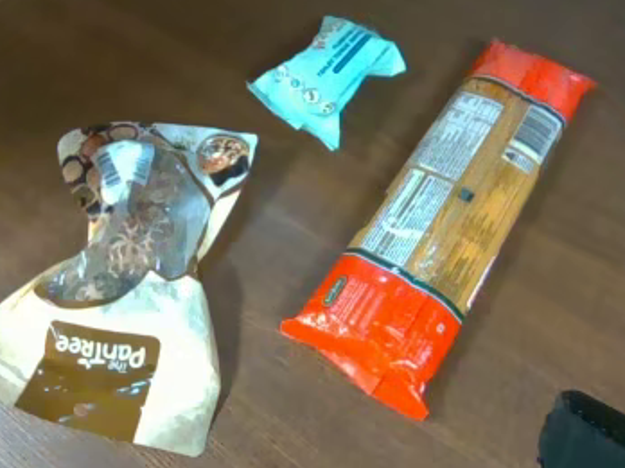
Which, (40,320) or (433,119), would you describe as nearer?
(40,320)

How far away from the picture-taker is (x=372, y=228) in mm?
390

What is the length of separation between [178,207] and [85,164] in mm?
68

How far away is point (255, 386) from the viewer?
36.3 cm

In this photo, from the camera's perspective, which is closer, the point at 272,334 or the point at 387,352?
the point at 387,352

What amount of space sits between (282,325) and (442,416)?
0.364 ft

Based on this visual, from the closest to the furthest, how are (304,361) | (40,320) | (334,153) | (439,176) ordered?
(40,320) < (304,361) < (439,176) < (334,153)

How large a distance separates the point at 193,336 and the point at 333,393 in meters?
0.093

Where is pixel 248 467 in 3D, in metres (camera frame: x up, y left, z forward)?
(-0.136, 0.038, 0.341)

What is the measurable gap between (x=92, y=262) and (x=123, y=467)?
0.124m

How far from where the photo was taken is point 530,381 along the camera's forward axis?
0.376m

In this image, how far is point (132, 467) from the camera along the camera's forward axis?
0.337 meters

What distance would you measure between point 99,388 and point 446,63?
14.69 inches

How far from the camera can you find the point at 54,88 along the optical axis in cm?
46.9

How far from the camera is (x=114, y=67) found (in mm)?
483

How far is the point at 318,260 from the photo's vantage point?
40.7cm

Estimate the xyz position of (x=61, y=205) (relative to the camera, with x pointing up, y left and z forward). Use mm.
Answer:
(21, 185, 416)

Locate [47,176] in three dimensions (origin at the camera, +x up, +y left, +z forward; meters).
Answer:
(0.044, 0.202, 0.427)

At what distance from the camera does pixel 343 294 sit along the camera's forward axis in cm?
36.3

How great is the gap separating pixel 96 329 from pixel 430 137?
0.266 m

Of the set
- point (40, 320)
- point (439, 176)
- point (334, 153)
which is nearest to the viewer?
point (40, 320)

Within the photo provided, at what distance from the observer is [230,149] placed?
415 millimetres

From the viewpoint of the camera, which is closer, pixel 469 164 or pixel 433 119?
pixel 469 164
